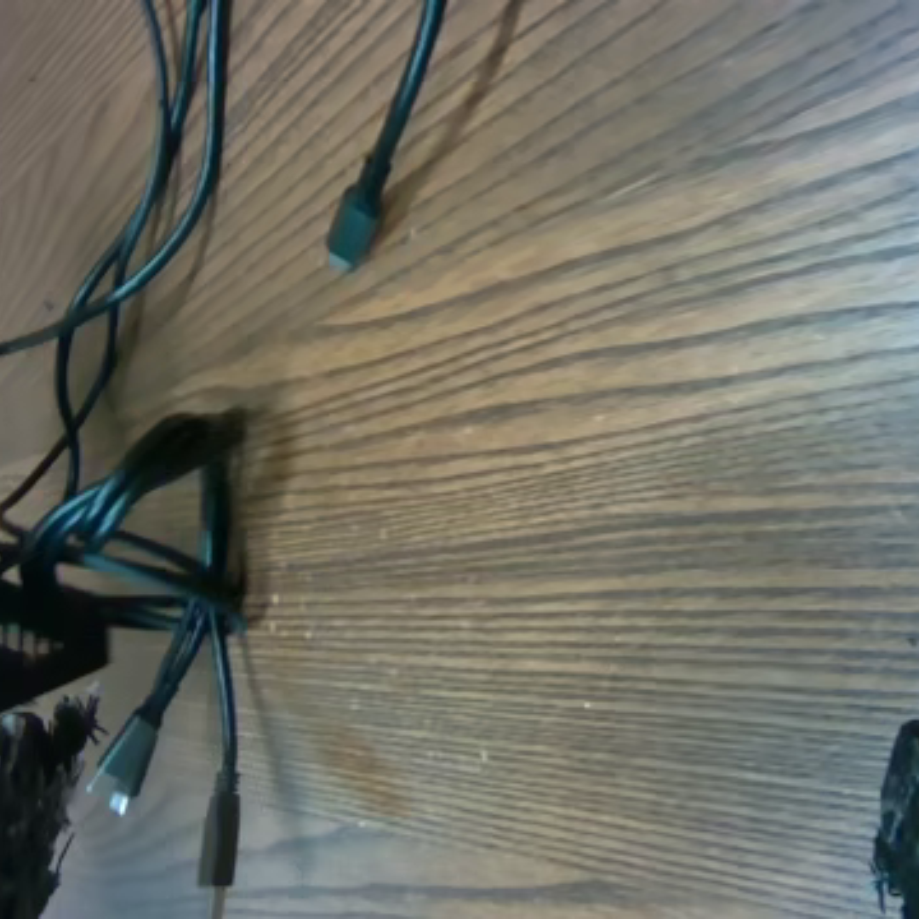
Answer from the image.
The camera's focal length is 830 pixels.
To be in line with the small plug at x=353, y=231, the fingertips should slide 3.9 cm left.
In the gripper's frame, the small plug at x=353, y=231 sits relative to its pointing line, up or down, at 3.1 cm up.
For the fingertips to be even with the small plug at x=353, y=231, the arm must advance 16.7 cm.
